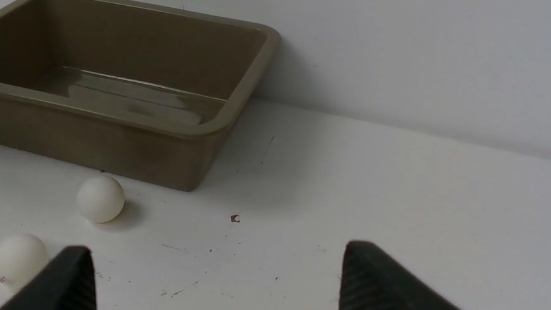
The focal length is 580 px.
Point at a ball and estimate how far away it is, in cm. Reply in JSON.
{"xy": [101, 196], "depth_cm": 49.5}
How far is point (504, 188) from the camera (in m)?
0.568
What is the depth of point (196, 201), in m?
0.540
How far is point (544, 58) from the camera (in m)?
0.568
